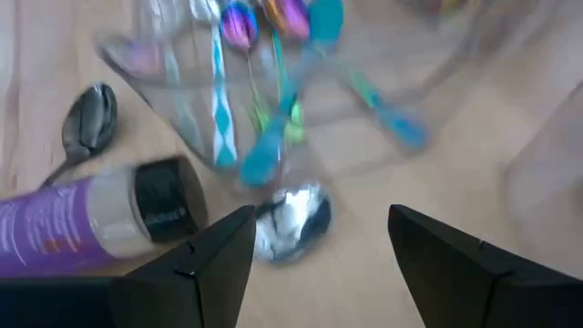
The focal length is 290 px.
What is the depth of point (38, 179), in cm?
19.3
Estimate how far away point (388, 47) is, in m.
0.255
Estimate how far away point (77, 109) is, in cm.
21.3
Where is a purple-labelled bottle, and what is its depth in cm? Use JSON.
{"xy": [86, 219], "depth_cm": 13.4}
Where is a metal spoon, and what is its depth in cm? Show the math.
Location: (291, 221)
Opposite edges: (293, 189), (293, 261)
Size in pixels = 261 - 189 = 72 px
Physical size: about 4.4 cm
Depth = focal length * physical size / size in pixels = 290 * 4.4 / 72 = 17.7 cm
